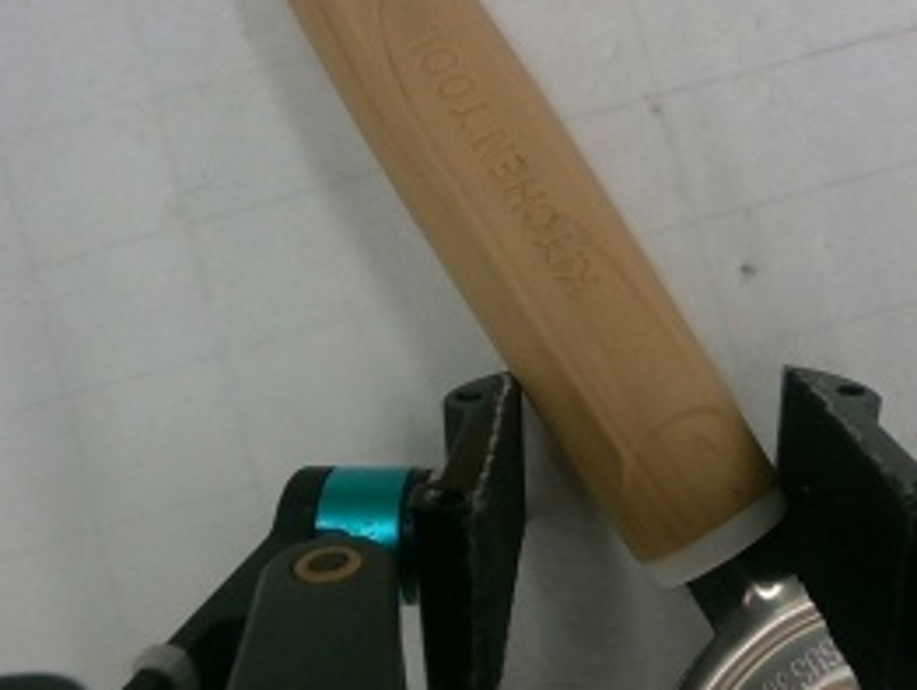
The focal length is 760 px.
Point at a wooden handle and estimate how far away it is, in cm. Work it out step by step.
Location: (526, 229)
Edge pixels: (467, 295), (609, 205)
Size in the image = √((609 - 467)² + (295 - 205)²) = 168 px
Physical size ≈ 2.1 cm
Distance = focal length · physical size / size in the image = 760 · 2.1 / 168 = 9.5 cm
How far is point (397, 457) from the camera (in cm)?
10.8
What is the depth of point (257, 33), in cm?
11.0
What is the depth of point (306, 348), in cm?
10.9
